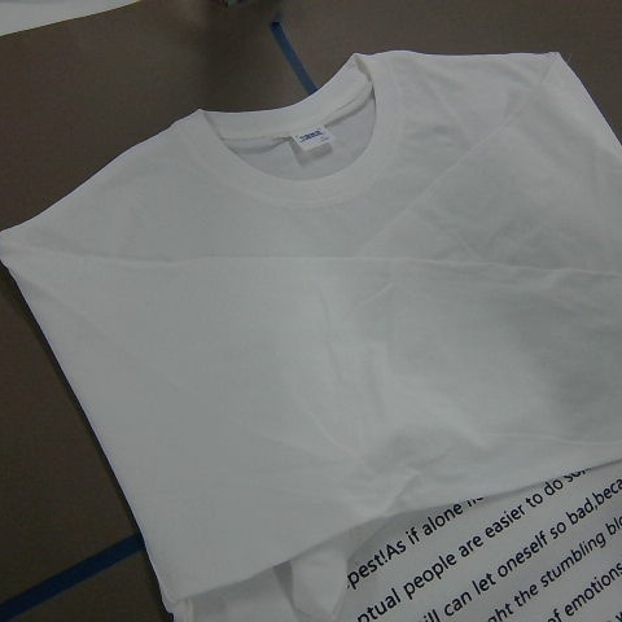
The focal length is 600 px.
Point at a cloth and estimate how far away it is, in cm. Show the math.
Location: (439, 305)
Edges: (298, 103), (478, 496)
Size in pixels = √((478 - 298)² + (496 - 103)²) = 432 px
Actual size ≈ 33.8 cm
Depth = focal length × actual size / size in pixels = 600 × 33.8 / 432 = 46.9 cm
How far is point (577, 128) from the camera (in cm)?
54.8
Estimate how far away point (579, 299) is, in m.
0.474
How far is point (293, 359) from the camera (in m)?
0.413
